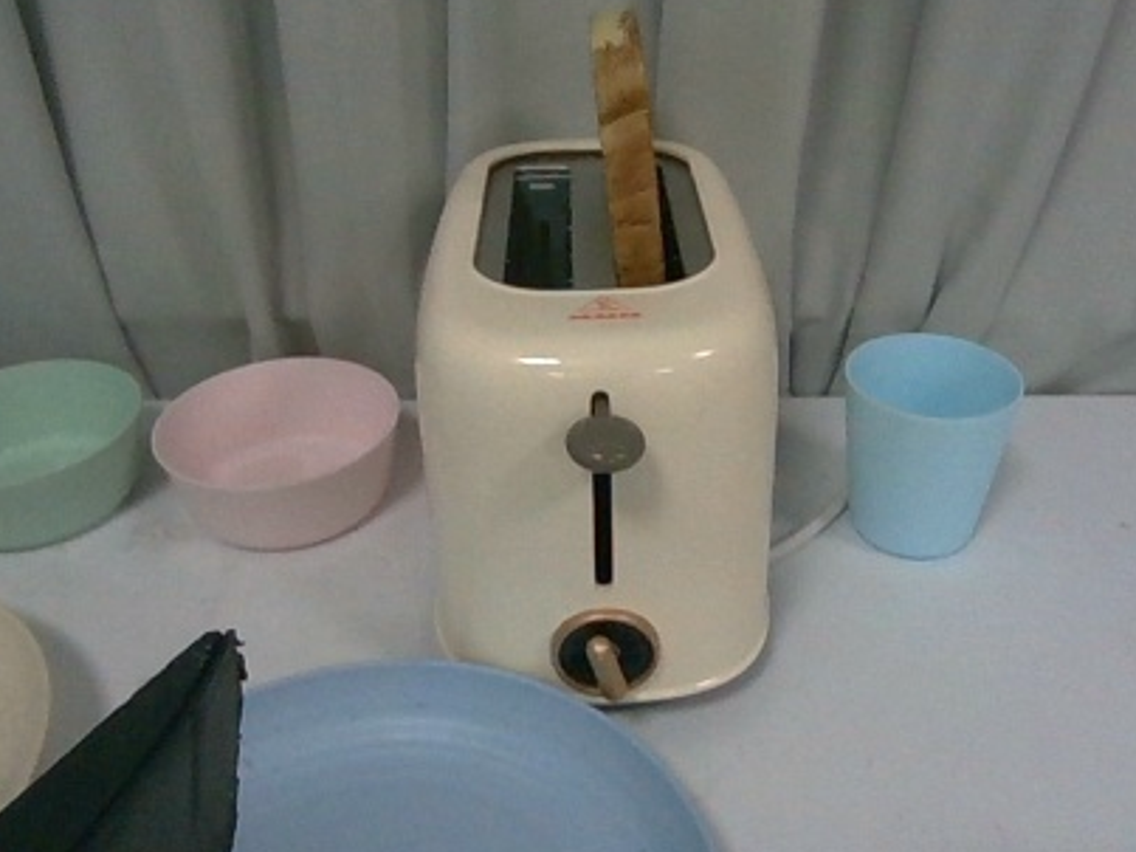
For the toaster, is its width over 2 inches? Yes.
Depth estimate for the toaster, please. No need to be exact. 14 inches.
